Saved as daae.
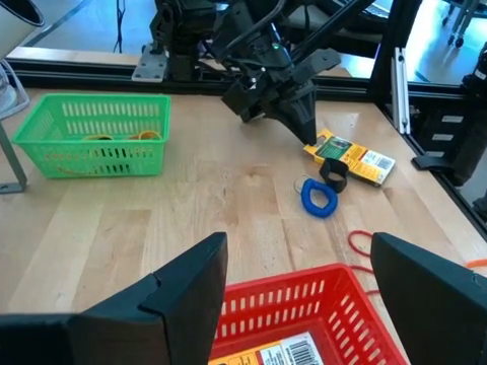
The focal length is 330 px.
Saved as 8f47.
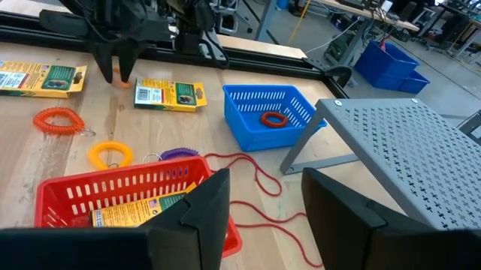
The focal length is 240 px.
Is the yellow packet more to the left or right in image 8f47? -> left
